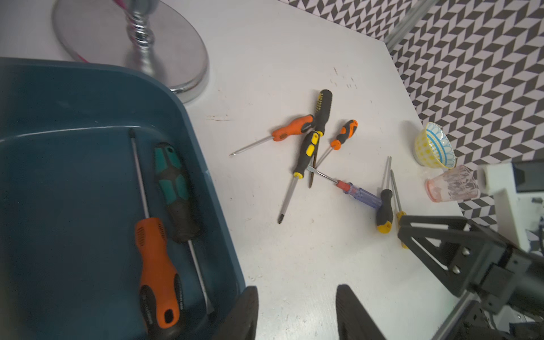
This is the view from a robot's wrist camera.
Q: If the image were wrongly displayed as its mirror image, which way would one look from the long-shafted orange-handled screwdriver located at [299, 126] to find the big orange screwdriver located at [161, 295], right or left?
A: right
Q: Which direction, left or right as seen by the camera, moves the teal-and-grey handled screwdriver located at [170, 174] horizontally farther from the long-shafted orange-handled screwdriver located at [299, 126]?
A: left
Q: A tight bounding box around the big orange screwdriver located at [161, 295] must grow to also include the black-handled screwdriver located at [325, 95]. Which side edge has to be pushed outward, the left or right one?
A: right
Q: With focus locked on the teal-and-grey handled screwdriver located at [170, 174], does the black-handled screwdriver located at [325, 95] sit behind the focus or in front of the focus?
A: behind the focus
Q: Pulled directly away from the camera, would the teal-and-grey handled screwdriver located at [170, 174] lead the way ahead of the long-shafted orange-handled screwdriver located at [299, 126]?
A: no
Q: Which way should the gripper move sideways to bump into the teal-and-grey handled screwdriver located at [170, 174], right or left, from the camera's view?
A: left
